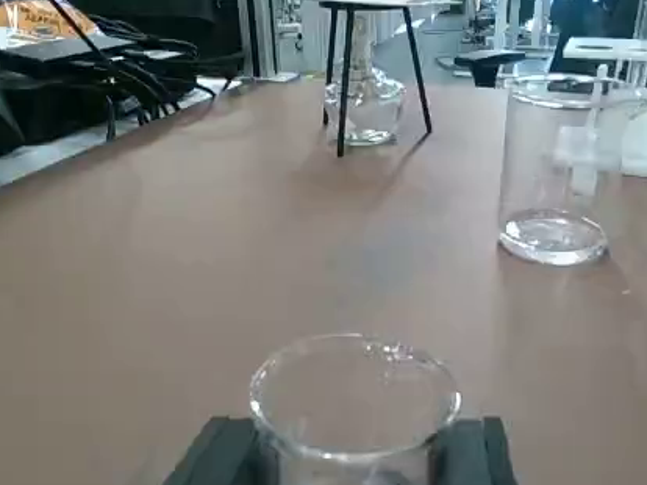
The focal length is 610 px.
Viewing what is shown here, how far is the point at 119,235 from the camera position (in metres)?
0.417

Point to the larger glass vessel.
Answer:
(560, 174)

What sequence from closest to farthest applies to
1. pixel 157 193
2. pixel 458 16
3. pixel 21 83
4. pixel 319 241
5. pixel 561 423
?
pixel 561 423 < pixel 319 241 < pixel 157 193 < pixel 21 83 < pixel 458 16

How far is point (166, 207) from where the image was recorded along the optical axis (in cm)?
45.6

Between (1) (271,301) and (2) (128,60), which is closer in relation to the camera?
(1) (271,301)

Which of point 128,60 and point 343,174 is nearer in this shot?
point 343,174

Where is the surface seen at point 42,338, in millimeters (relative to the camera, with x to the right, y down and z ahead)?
(-136, 47, 310)

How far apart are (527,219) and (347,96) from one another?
257 millimetres

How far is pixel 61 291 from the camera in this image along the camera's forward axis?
0.353 m

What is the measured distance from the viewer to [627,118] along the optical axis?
312 millimetres

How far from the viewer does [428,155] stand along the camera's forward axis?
1.768 feet

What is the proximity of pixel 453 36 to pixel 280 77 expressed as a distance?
5242mm

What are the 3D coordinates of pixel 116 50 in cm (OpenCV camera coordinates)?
(-23.9, -22.3, 73.6)

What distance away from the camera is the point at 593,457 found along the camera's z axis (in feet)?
0.704

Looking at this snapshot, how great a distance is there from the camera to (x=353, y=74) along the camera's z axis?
55.0cm

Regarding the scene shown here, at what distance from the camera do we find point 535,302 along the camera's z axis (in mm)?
313

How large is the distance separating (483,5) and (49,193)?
222.29 inches

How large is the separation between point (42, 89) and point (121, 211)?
0.275 meters
